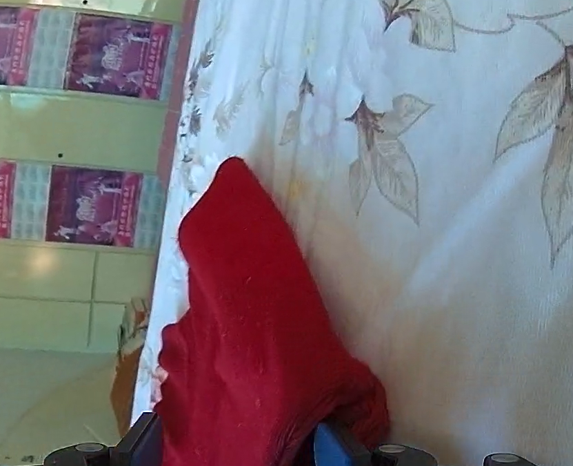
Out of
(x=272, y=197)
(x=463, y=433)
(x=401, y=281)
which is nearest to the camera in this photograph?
(x=463, y=433)

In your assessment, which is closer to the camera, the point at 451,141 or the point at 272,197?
the point at 451,141

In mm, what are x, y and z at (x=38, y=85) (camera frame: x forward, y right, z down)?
(2130, -1125, -718)

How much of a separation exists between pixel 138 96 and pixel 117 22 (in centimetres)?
38.1

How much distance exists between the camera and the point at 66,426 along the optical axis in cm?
185.6

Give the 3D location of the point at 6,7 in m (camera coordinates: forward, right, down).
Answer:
(1.960, -1.247, -1.093)

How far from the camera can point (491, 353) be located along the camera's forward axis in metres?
0.126

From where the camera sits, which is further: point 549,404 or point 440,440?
point 440,440

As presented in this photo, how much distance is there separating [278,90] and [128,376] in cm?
172.4

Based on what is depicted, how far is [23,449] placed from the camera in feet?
5.468

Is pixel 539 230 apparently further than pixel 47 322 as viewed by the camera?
No

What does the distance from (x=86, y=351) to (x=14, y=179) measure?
98.8 centimetres

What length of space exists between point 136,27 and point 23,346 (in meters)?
1.711

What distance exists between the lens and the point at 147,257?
2.540 meters

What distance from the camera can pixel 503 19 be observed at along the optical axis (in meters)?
0.130

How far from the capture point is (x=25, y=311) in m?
2.358

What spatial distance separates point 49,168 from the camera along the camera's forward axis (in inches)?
88.60

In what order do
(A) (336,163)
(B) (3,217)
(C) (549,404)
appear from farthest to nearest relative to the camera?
1. (B) (3,217)
2. (A) (336,163)
3. (C) (549,404)

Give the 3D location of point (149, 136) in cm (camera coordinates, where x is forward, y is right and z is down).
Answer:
(238.8, -64.6, -47.5)

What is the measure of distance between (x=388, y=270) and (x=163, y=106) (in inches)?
93.22

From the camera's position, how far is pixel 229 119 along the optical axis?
0.340 meters

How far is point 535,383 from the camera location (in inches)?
4.38

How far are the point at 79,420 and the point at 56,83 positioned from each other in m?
1.527
